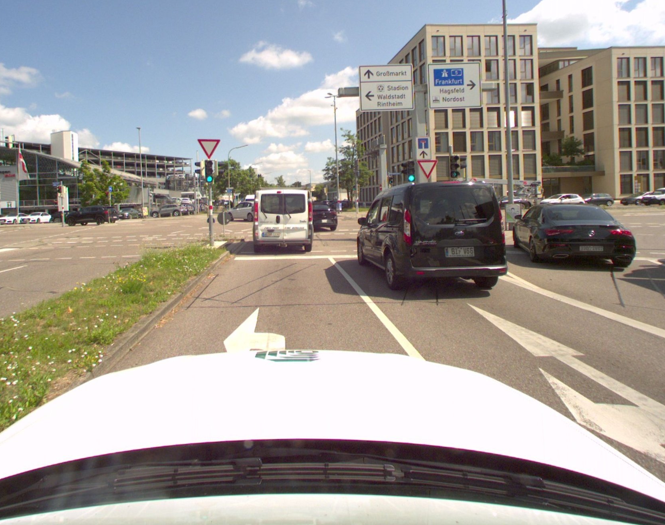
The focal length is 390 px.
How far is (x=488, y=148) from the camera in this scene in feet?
193

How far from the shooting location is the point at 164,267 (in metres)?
8.12

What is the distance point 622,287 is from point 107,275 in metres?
9.18

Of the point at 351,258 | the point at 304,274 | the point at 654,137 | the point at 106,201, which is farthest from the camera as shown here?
the point at 654,137

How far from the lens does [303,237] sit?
11.5m

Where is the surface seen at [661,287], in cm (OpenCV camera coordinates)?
(539, 33, 742)

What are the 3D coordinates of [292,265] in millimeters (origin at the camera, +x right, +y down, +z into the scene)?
(-1030, 48, 9468)

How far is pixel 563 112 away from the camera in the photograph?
7113cm

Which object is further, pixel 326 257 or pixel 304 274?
pixel 326 257

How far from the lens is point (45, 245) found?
15630 millimetres

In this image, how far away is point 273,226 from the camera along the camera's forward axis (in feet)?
36.8

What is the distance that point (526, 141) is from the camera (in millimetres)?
60092

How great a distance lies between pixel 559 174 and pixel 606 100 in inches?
534

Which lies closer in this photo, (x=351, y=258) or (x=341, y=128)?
(x=351, y=258)

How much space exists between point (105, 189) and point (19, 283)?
37.6 meters

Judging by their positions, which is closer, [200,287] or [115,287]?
[115,287]

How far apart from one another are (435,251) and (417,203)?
76 cm

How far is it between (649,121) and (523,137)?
20216 mm

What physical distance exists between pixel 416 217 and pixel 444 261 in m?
0.77

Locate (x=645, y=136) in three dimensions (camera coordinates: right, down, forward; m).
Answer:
(47.05, -19.30, 63.89)

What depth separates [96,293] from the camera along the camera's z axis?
5.69m

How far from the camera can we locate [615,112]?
6212 cm

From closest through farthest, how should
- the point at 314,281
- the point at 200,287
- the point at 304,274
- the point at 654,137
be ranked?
the point at 200,287 < the point at 314,281 < the point at 304,274 < the point at 654,137
